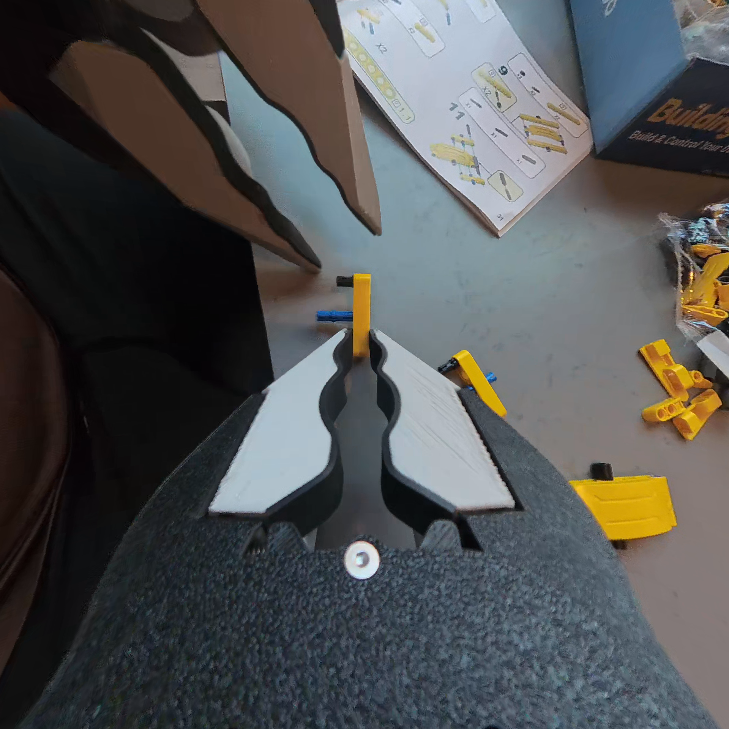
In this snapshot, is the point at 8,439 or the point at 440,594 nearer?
the point at 440,594

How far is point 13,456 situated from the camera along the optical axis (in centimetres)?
16.9

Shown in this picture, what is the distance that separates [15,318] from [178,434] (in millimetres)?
119

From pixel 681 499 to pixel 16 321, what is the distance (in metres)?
0.40

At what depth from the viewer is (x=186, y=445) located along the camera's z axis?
0.21m

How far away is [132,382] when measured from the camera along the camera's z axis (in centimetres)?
22.0

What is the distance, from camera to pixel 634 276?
195 mm

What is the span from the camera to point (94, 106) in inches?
3.55

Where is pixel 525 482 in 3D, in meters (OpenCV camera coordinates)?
(0.037, 0.027, 0.069)

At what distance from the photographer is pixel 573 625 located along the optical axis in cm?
4.5

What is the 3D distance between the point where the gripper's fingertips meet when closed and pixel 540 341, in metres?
0.10

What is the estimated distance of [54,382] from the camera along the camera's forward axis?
7.80 inches

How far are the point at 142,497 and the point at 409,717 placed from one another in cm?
22.1

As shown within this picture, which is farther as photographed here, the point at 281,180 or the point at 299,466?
the point at 281,180

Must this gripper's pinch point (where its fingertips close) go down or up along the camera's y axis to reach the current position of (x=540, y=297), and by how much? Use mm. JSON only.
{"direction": "up", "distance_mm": 26}

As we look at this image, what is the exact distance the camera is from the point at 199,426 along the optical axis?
225mm

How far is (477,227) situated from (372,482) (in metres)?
0.16

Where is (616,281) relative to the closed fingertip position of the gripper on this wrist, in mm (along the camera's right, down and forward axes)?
(159, -38, 39)

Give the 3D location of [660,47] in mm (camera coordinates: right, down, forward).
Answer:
(163, -175, 169)

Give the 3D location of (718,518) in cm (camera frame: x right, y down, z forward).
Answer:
(19.6, 8.5, 16.9)

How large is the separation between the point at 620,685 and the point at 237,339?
1.024ft

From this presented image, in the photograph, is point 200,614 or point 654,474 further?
point 654,474

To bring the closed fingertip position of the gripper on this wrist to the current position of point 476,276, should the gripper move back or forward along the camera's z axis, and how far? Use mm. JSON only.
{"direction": "forward", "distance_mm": 23}

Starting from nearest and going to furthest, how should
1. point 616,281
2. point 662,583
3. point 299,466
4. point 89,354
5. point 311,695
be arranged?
1. point 311,695
2. point 299,466
3. point 662,583
4. point 616,281
5. point 89,354

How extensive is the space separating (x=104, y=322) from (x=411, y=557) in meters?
0.27

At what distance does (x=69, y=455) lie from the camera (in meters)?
0.20

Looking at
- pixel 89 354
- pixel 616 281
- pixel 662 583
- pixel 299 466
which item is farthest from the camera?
pixel 89 354
